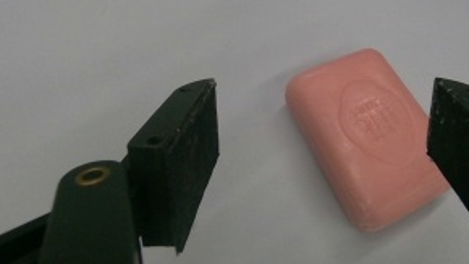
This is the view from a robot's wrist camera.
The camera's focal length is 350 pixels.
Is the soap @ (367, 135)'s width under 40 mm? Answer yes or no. no
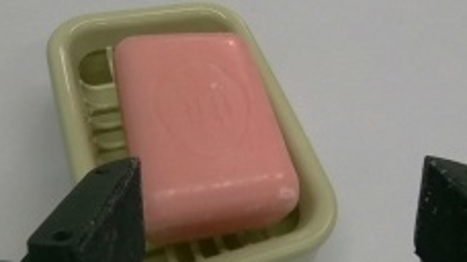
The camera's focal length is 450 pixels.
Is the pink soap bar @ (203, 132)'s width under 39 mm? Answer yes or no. no
